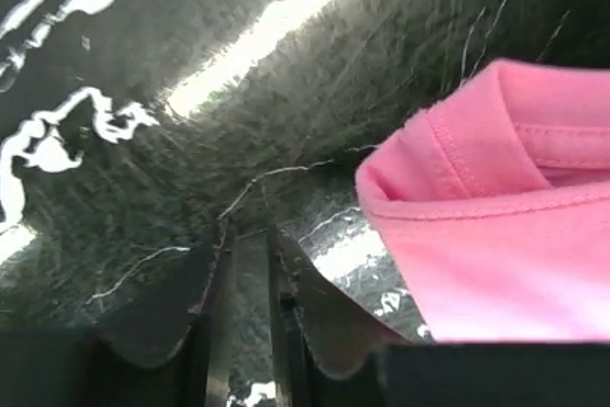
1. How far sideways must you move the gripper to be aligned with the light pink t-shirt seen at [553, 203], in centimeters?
7.4 to the right
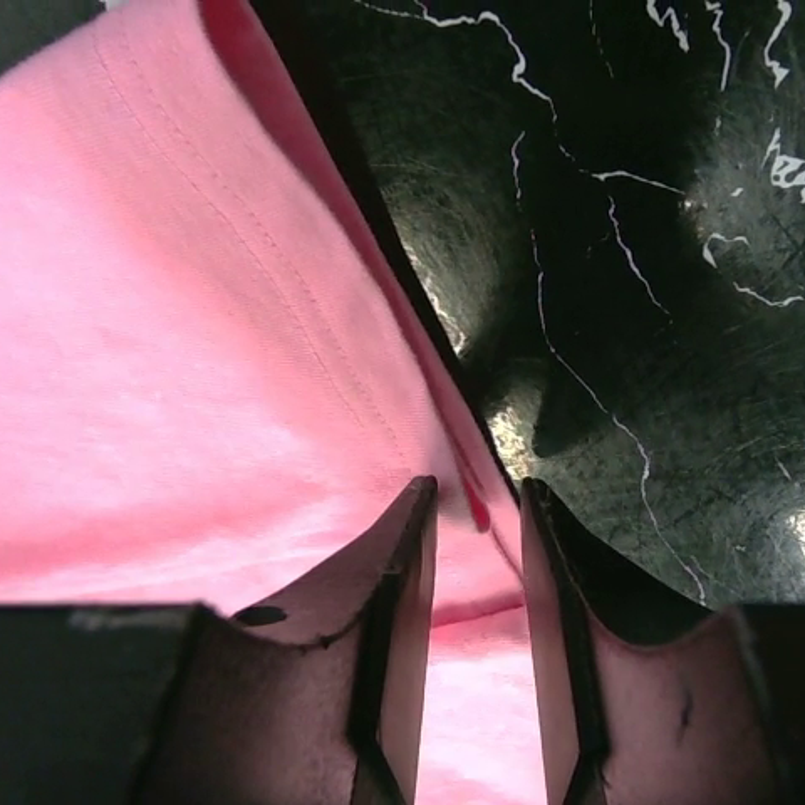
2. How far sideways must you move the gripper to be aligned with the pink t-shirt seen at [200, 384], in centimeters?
6.7 to the left
